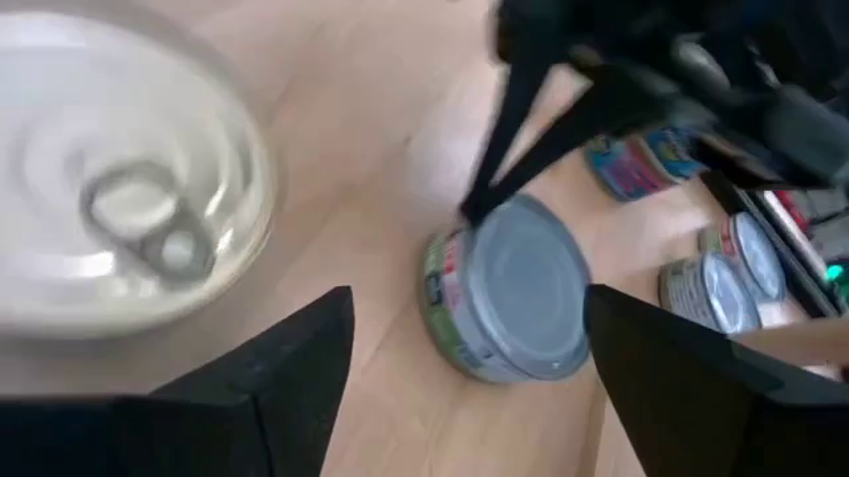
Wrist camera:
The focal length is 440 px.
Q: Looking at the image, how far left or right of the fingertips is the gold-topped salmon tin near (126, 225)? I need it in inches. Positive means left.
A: +3.1
